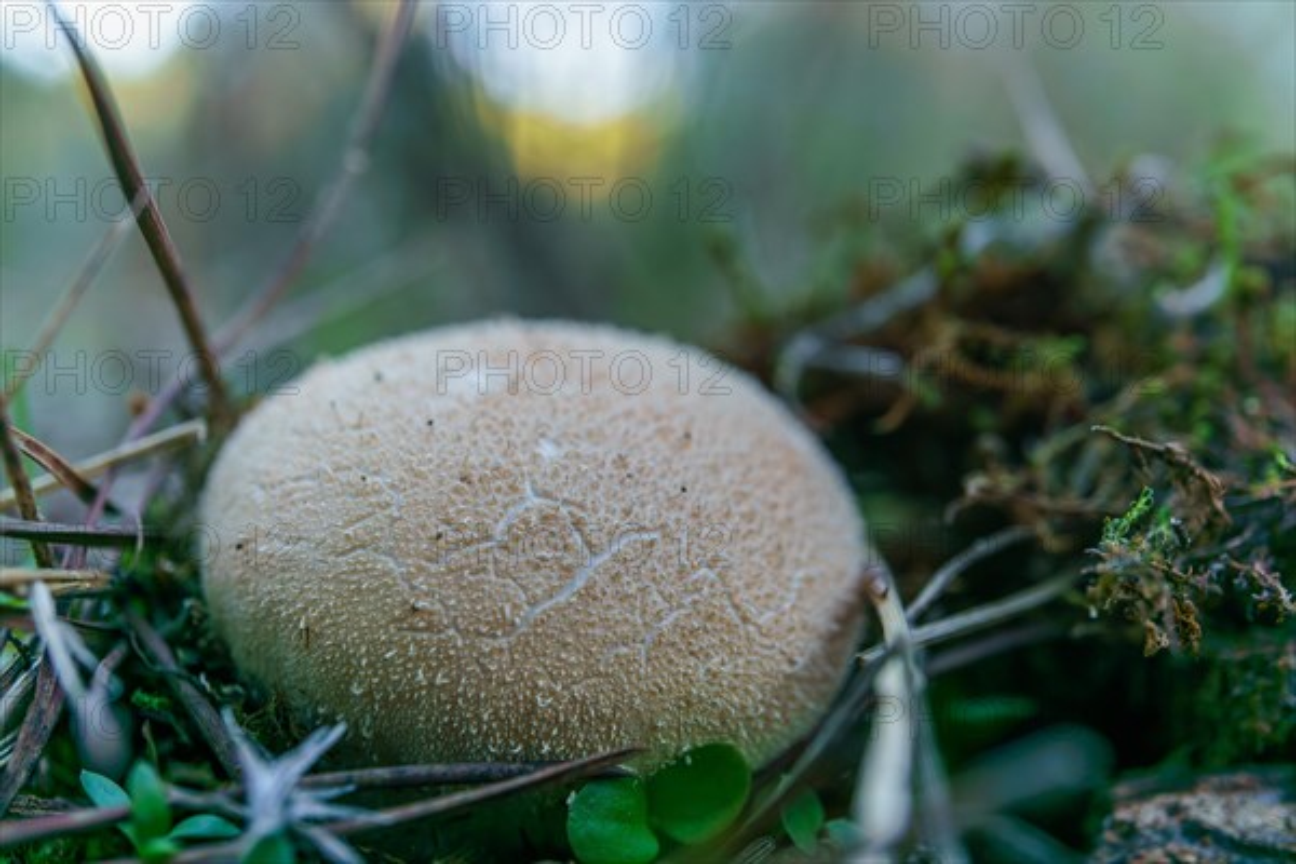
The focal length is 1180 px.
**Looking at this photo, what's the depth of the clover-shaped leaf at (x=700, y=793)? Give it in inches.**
2.8 in.

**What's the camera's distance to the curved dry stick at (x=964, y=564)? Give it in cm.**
8.2 cm.

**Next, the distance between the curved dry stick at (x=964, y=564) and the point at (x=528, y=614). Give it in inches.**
1.2 in.

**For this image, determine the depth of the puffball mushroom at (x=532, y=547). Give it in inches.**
2.8 in.

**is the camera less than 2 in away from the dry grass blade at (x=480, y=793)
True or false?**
False.

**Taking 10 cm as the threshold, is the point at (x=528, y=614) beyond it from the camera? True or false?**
False.

